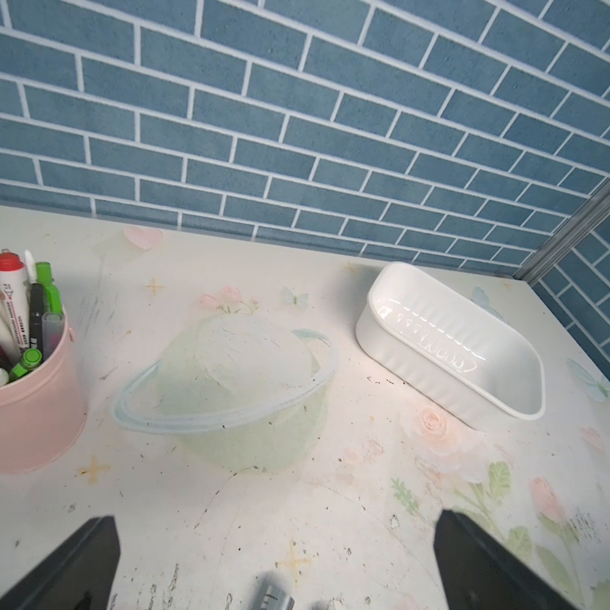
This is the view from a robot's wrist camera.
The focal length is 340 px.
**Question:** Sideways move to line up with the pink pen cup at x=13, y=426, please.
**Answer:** left: 0.176m

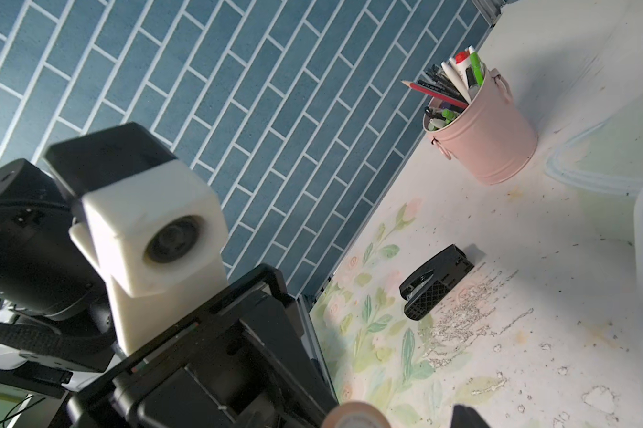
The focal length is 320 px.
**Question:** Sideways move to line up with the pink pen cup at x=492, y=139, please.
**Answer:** right: 0.171m

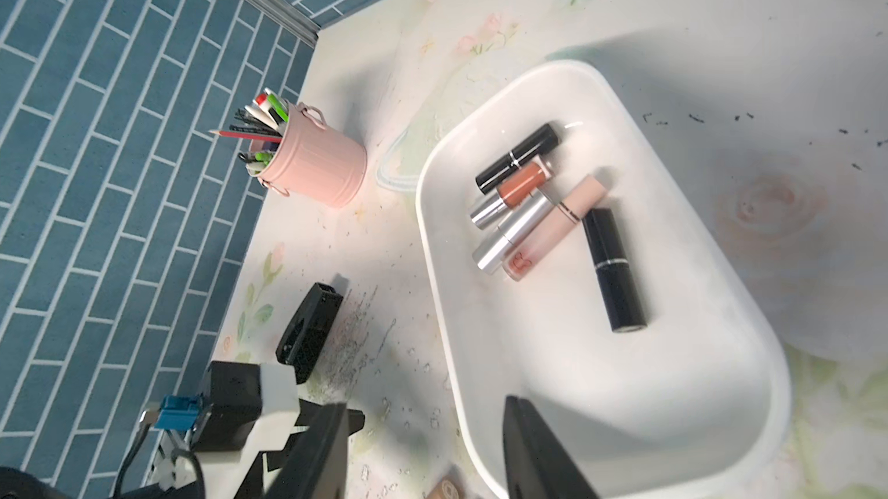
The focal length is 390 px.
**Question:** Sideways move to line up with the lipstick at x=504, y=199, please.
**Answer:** right: 0.072m

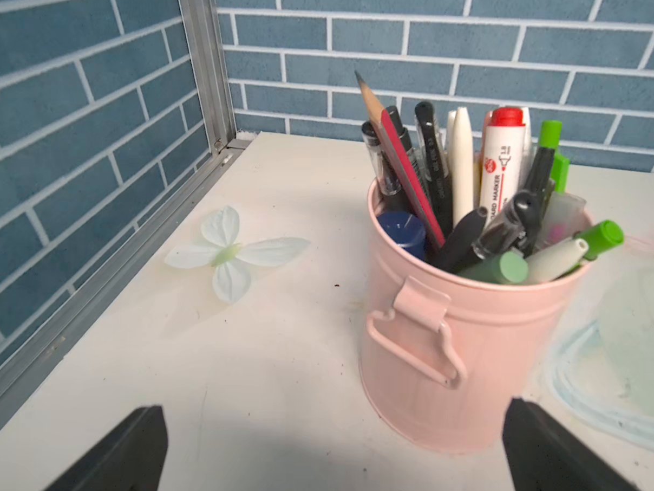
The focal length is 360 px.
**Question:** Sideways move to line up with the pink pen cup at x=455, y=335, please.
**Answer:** right: 0.045m

